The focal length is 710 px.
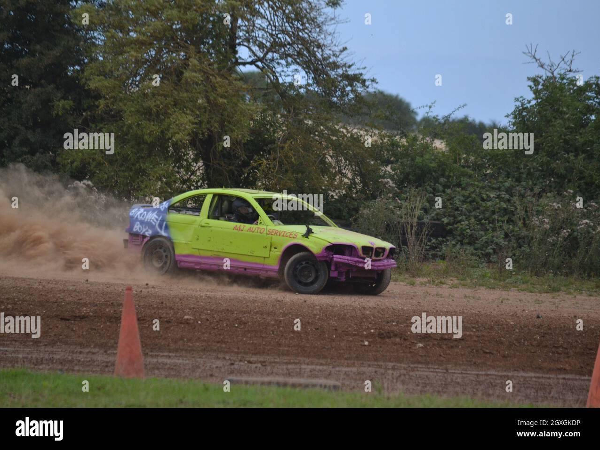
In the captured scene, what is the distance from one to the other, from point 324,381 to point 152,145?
14266 mm

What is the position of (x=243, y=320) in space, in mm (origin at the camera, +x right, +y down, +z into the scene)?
(-770, 1306, 9646)

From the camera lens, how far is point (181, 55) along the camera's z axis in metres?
20.1

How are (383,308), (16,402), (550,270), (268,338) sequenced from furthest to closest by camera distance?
1. (550,270)
2. (383,308)
3. (268,338)
4. (16,402)

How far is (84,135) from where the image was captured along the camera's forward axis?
22.1 meters

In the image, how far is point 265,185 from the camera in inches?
812

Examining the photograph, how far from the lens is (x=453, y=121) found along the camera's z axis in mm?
26252

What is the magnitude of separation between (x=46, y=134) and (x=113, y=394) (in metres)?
18.3

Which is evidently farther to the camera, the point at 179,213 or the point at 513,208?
the point at 513,208

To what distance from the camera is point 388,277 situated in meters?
13.2

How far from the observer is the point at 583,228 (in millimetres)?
17599

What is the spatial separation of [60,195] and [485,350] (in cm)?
1540

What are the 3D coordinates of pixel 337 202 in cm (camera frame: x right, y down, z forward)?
(116, -71, 2188)

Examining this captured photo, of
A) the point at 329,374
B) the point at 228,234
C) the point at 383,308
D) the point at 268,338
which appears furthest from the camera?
the point at 228,234

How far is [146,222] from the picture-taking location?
46.5 ft

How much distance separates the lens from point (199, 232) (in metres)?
13.6

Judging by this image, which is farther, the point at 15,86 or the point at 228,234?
the point at 15,86

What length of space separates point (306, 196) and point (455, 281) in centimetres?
590

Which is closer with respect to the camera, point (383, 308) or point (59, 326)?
point (59, 326)

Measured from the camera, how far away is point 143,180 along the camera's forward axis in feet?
65.2

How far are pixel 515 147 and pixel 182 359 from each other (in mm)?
17023

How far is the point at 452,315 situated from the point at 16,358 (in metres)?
6.16

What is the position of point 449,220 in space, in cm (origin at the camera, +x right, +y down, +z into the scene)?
(431, -14, 2045)
